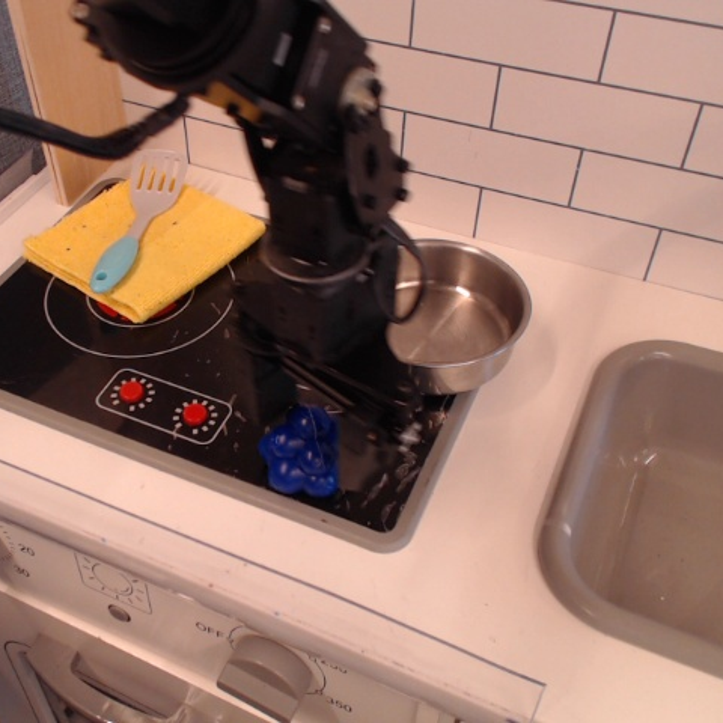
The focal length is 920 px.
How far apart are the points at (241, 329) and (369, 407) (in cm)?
7.3
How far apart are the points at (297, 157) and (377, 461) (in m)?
0.143
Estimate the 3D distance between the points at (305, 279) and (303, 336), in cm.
3.7
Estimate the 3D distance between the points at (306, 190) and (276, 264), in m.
0.034
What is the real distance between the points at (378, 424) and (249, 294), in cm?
8.2
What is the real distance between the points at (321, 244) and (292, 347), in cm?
5.7
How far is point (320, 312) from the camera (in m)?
0.347
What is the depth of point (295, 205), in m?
0.323
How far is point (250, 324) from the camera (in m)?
0.403
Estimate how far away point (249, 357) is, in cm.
40.1
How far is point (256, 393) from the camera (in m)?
0.415
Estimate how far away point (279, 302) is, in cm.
36.4
